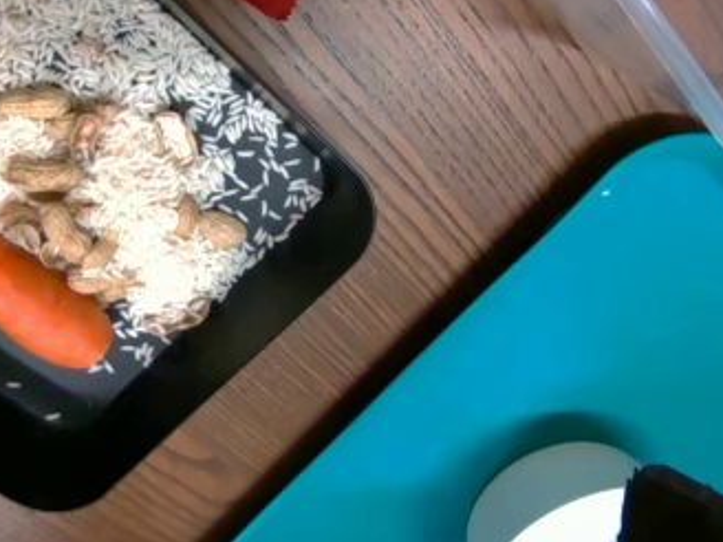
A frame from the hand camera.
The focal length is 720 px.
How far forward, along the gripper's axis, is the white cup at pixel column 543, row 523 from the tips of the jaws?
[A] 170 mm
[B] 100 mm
[A]
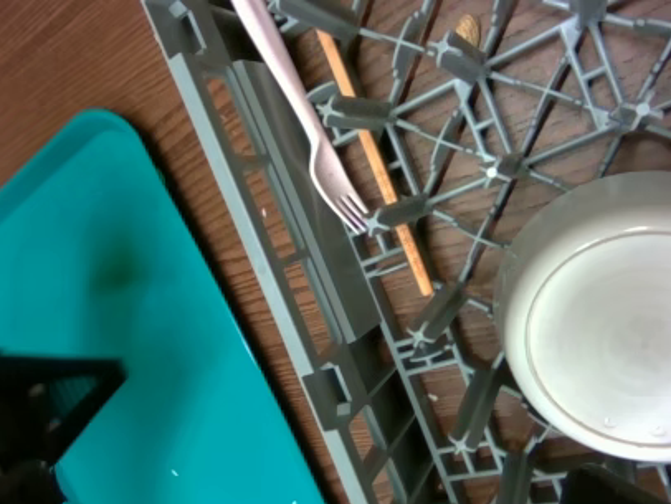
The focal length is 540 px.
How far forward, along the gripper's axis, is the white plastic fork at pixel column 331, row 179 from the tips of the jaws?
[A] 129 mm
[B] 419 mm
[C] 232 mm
[C]
